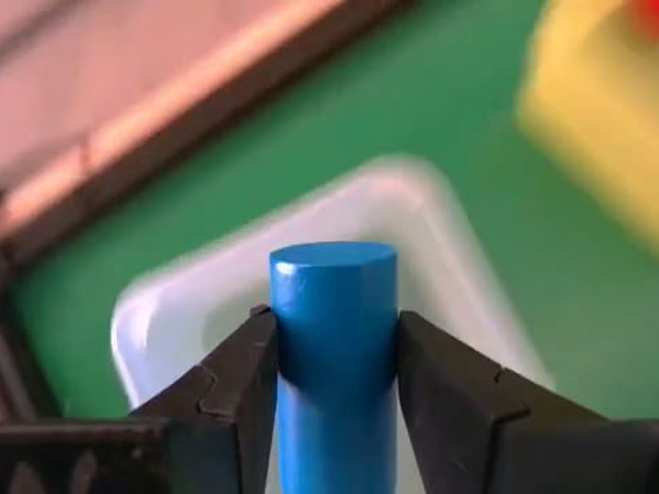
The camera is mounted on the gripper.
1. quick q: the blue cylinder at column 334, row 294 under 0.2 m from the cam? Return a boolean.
true
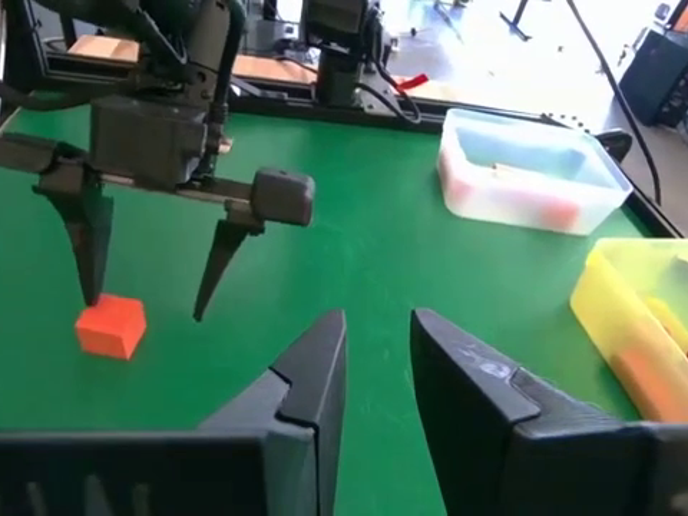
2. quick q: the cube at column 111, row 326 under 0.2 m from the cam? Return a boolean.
false
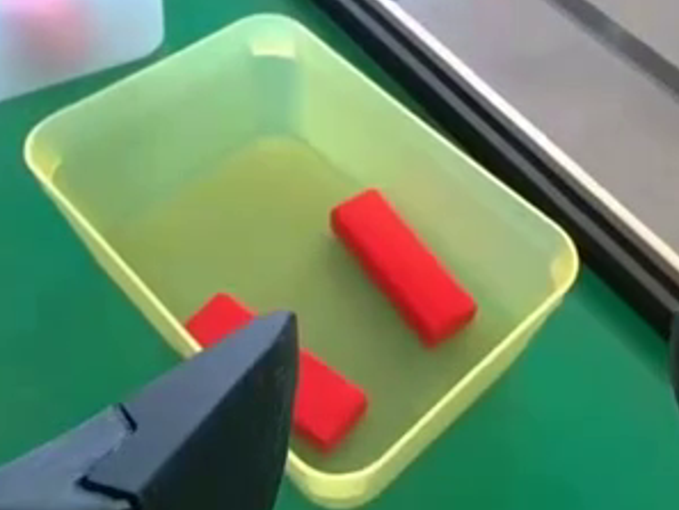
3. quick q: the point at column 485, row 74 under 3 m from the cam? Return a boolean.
true
